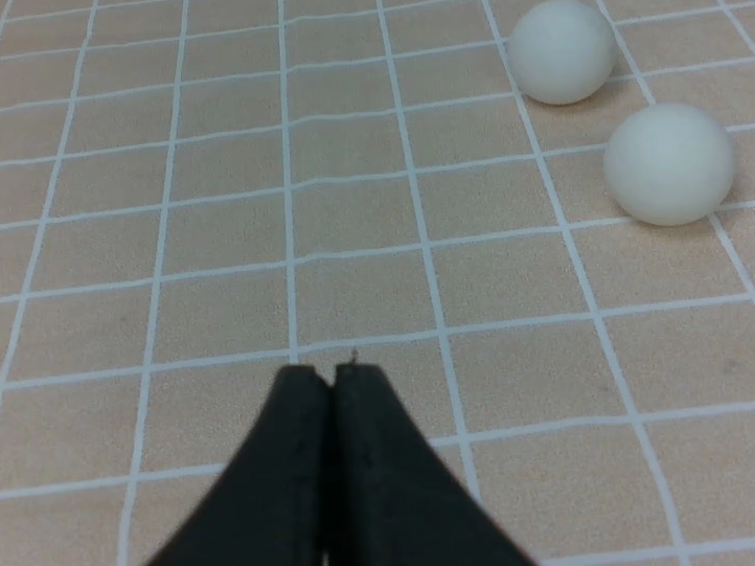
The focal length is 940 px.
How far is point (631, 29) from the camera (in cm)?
40.3
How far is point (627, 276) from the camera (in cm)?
30.4
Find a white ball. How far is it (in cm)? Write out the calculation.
Position in the image: (671, 149)
Edges: (670, 104), (670, 225)
Span in the image = 225 − 104 = 121 px
Actual span ≈ 3.9 cm
Distance = focal length × actual span ÷ span in the image = 940 × 3.9 ÷ 121 = 30.3 cm
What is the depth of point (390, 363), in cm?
29.2
